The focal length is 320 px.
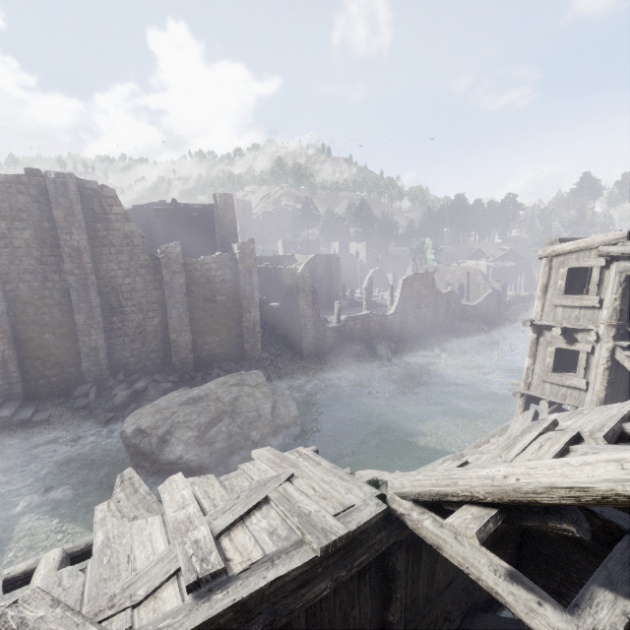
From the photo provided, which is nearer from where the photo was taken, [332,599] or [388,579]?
[332,599]

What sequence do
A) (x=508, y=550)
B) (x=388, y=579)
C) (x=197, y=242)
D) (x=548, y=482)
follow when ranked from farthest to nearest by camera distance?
1. (x=197, y=242)
2. (x=508, y=550)
3. (x=388, y=579)
4. (x=548, y=482)

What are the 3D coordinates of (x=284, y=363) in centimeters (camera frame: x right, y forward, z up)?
(-248, 2600, -402)

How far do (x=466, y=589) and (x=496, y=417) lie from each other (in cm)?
1472

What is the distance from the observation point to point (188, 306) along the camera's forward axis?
21875 mm

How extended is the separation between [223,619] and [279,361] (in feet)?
74.0

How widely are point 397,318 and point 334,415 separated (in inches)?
610

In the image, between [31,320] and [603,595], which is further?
[31,320]

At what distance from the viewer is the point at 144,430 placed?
1327cm

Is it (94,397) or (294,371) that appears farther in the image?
(294,371)

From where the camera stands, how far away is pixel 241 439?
1516 cm

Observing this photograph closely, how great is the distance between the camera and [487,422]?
61.8ft

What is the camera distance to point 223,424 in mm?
15000

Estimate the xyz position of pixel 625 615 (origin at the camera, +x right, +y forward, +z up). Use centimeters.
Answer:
(325, 329, -314)

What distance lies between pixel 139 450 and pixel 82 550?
9186 mm

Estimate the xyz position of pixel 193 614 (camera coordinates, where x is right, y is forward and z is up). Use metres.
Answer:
(-1.33, 3.45, -3.28)

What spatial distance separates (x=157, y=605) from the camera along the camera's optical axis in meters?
3.55

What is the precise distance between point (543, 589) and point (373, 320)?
23486 mm

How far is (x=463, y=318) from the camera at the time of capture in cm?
3794

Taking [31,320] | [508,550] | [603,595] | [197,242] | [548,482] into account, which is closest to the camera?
[548,482]

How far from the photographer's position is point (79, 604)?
365 cm

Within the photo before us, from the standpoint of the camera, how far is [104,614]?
11.4 ft

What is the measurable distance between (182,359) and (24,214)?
468 inches
